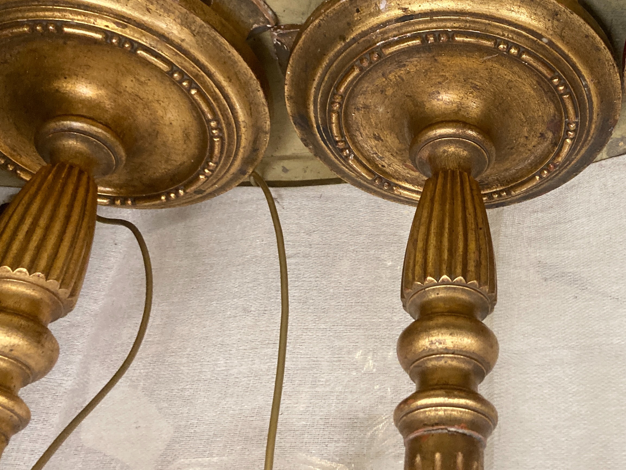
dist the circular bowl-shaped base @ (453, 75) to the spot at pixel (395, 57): 5.1 cm
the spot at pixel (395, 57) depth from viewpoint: 98.8 cm
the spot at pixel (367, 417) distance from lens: 102.8 cm
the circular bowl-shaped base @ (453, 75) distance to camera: 100.5 cm
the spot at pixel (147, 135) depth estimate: 104.3 cm
